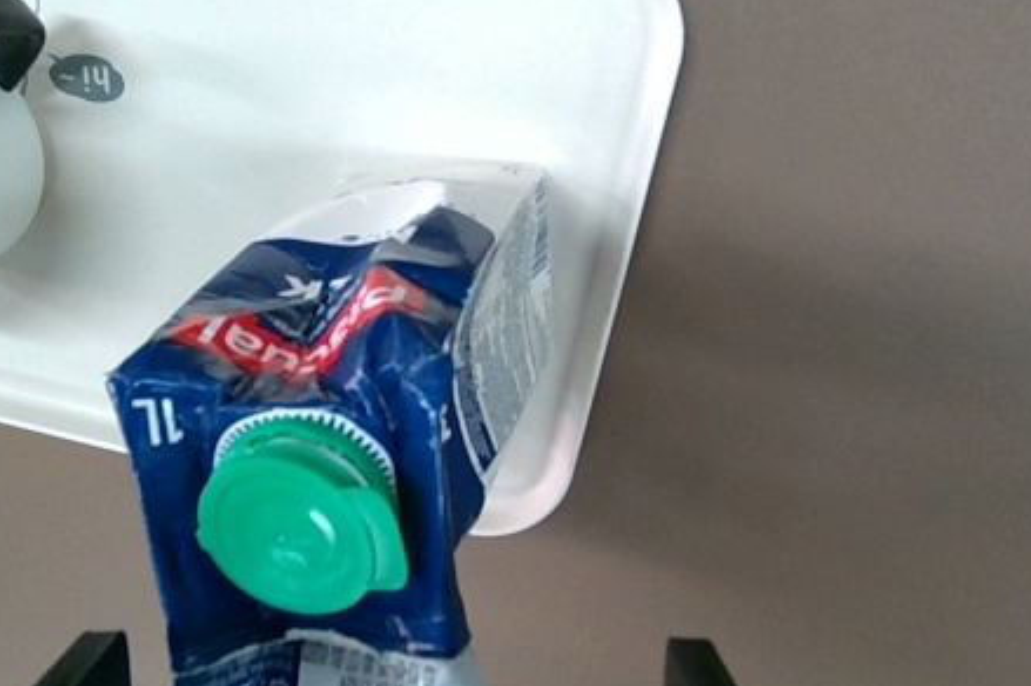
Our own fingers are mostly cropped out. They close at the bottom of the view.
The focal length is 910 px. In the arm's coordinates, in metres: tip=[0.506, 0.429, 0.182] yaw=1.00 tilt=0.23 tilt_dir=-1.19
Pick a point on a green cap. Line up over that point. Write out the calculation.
Green cap: pixel (301, 518)
Spot straight below the gripper: (406, 661)
Offset right in the image: about -0.010 m
Offset up in the image: about 0.040 m
Image right, in the arm's axes = (cos(yaw), sin(yaw)) = (cos(1.00), sin(1.00)) = (0.540, 0.841)
Image up, in the arm's axes = (-sin(yaw), cos(yaw)) = (-0.841, 0.540)
Move = offset right * image right + offset up * image up = -0.010 * (0.540, 0.841) + 0.040 * (-0.841, 0.540) = (-0.039, 0.013) m
Goal = tip + move = (0.506, 0.429) + (-0.039, 0.013) = (0.467, 0.442) m
Length of the move = sqrt((-0.039)^2 + 0.013^2) = 0.041 m
Lined up to begin with (within 0.02 m)? 0.041 >= 0.02, so no
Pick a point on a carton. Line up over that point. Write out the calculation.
Carton: pixel (332, 480)
Spot straight below the gripper: (406, 661)
Offset right in the image: about -0.005 m
Offset up in the image: about 0.047 m
Image right, in the arm's axes = (cos(yaw), sin(yaw)) = (cos(1.00), sin(1.00)) = (0.540, 0.841)
Image up, in the arm's axes = (-sin(yaw), cos(yaw)) = (-0.841, 0.540)
Move = offset right * image right + offset up * image up = -0.005 * (0.540, 0.841) + 0.047 * (-0.841, 0.540) = (-0.042, 0.021) m
Goal = tip + move = (0.506, 0.429) + (-0.042, 0.021) = (0.464, 0.450) m
Length of the move = sqrt((-0.042)^2 + 0.021^2) = 0.047 m
Lined up to begin with (within 0.02 m)? 0.047 >= 0.02, so no
